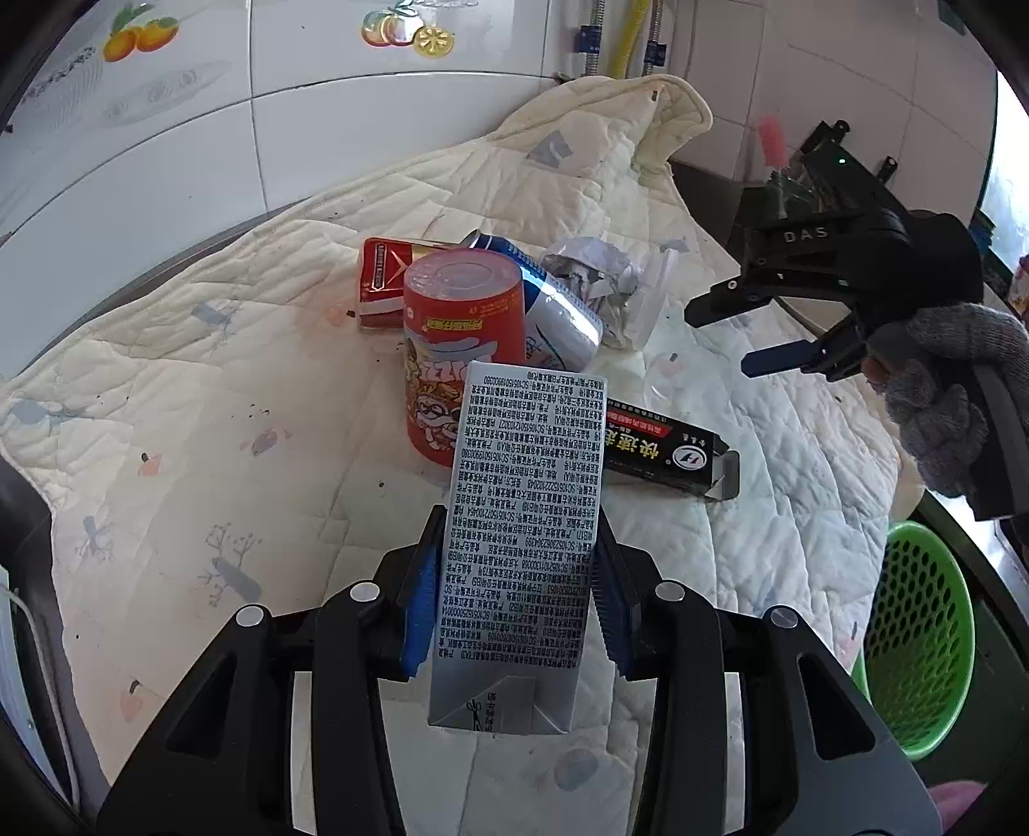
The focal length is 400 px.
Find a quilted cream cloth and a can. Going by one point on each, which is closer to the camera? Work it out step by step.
Quilted cream cloth: pixel (212, 442), depth ≈ 22.7 cm
Can: pixel (462, 297), depth ≈ 15.9 cm
Comparison: 15.9 < 22.7
Closer: can
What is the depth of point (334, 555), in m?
0.19
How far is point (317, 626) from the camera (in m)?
0.06
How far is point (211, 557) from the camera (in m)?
0.17
